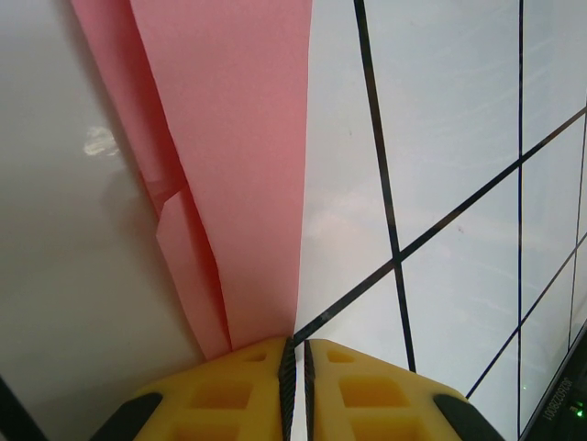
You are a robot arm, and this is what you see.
The surface at (564, 127) sits 20.4 cm from the camera.
A string stretched from the surface at (388, 277) to the surface at (359, 377) would measure 5.4 cm.
Depth-wise, of the surface at (320, 64) and the surface at (414, 400), the nearer is the surface at (414, 400).
